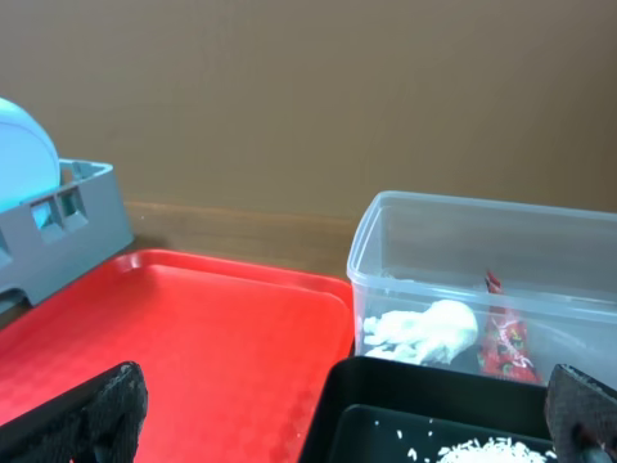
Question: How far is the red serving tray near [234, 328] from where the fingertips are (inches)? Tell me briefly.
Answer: Distance is 13 inches.

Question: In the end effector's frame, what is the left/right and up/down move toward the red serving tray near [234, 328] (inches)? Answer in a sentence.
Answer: Move the gripper 4 inches to the left and 7 inches down.

